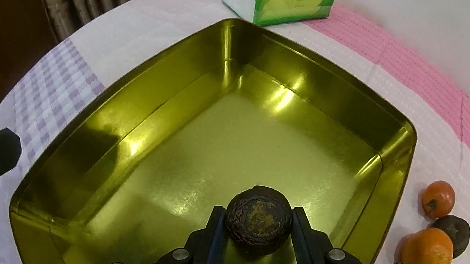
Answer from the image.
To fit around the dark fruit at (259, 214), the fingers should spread 3.6 centimeters.
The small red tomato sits 13.1 centimeters from the camera.
